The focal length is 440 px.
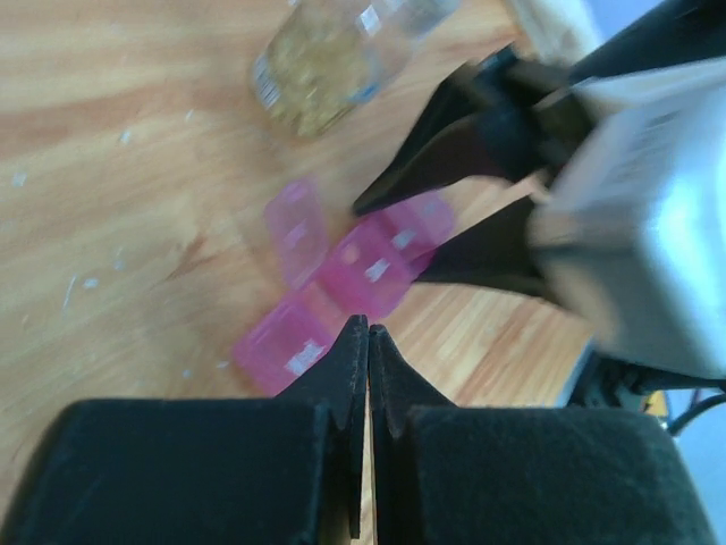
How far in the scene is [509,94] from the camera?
6.18 inches

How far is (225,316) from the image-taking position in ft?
0.585

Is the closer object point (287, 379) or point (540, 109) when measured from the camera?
point (540, 109)

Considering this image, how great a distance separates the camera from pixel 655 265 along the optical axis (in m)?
0.070

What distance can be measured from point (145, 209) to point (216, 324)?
0.051 meters

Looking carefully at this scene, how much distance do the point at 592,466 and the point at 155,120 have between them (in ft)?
0.641

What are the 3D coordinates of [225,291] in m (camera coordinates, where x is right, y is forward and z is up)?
(-0.059, 0.181, -0.006)

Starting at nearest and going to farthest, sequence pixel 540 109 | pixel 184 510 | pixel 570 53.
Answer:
pixel 184 510 → pixel 540 109 → pixel 570 53

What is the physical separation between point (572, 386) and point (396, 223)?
212 millimetres

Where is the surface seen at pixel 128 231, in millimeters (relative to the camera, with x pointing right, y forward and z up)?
(-89, 163, 17)

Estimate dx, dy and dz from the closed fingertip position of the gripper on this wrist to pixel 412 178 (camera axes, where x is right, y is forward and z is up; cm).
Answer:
(1.8, 2.9, 5.8)

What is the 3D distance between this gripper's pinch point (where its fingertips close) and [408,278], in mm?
72

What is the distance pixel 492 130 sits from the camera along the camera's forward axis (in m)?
0.118

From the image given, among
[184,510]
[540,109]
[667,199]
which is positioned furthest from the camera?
[540,109]

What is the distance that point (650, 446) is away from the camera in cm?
3.3

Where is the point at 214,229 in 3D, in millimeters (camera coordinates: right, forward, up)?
(-64, 184, 19)

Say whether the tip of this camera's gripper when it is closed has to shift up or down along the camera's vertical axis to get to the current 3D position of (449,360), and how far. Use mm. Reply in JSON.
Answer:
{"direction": "down", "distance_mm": 30}

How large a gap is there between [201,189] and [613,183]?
0.510ft

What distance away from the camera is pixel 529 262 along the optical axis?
0.179 metres

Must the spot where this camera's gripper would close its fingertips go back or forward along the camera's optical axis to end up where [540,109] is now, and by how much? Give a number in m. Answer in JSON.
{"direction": "back", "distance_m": 0.027}

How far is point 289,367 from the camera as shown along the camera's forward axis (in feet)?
0.543

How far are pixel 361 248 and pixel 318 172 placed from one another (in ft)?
0.170

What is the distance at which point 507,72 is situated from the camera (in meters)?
0.167

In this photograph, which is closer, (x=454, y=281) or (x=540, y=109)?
(x=540, y=109)

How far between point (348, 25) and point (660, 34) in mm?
104

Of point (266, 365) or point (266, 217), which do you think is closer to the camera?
point (266, 365)

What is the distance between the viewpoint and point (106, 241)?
15.7 centimetres
